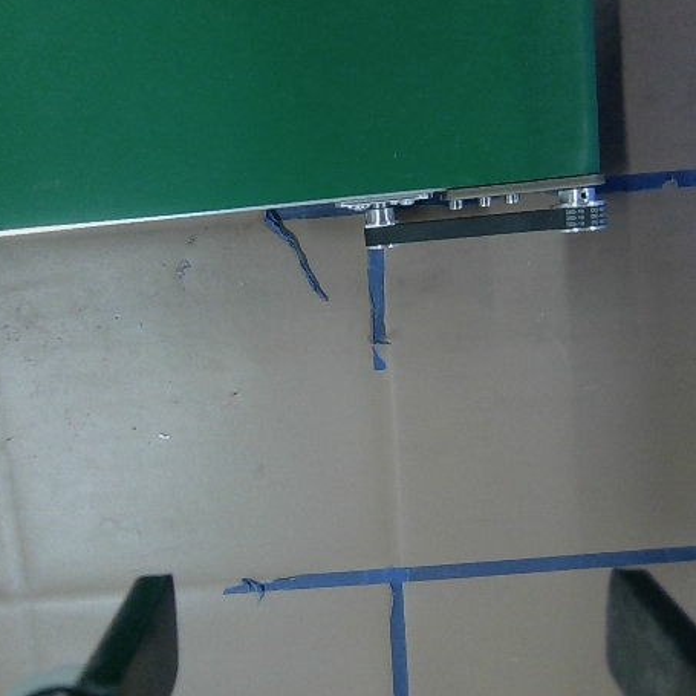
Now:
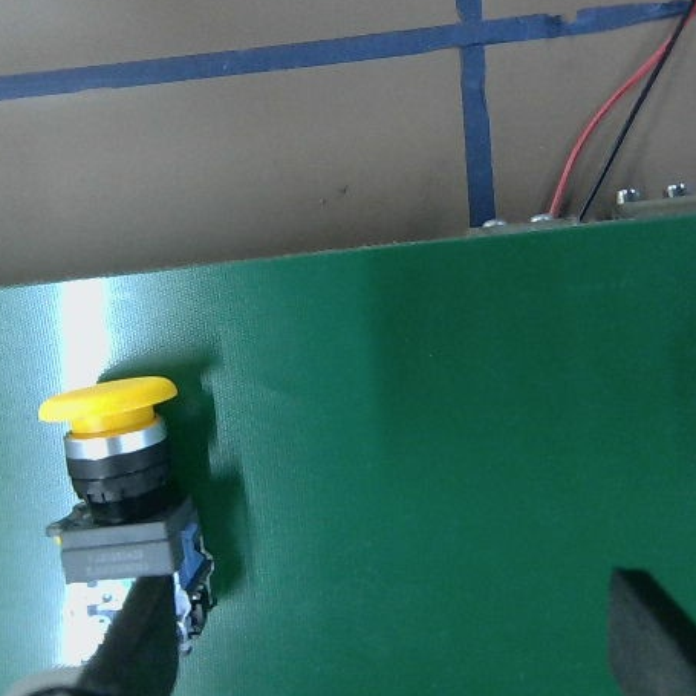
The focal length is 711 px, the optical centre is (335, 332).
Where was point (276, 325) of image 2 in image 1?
out of view
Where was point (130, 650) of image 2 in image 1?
on the gripper
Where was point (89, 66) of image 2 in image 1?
out of view
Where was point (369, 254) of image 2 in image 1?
out of view
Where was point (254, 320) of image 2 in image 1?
out of view
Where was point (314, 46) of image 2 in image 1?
out of view
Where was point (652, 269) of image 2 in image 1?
out of view
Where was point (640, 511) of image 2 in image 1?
[433, 65]
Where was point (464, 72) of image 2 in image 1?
out of view
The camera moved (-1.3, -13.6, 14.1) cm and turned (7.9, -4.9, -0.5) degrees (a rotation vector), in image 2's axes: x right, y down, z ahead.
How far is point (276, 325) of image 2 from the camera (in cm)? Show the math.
Same point in image 1: out of view, so can't triangulate
Estimated depth ≈ 22.4 cm
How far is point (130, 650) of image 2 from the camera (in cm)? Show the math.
Same point in image 1: it moves with the camera, so can't triangulate
Estimated depth ≈ 11.6 cm
